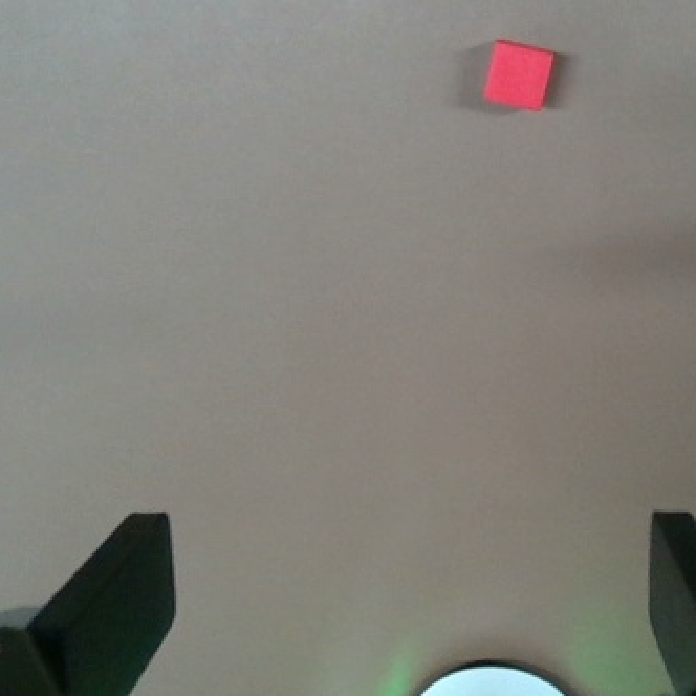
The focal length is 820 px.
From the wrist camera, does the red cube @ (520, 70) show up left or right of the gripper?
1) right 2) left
1

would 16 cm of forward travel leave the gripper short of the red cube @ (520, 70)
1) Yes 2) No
1

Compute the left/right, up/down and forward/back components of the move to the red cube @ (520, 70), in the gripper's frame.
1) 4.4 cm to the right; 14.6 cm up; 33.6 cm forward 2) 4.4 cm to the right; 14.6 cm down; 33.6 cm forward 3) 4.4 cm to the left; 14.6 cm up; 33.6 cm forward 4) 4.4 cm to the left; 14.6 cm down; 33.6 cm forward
1

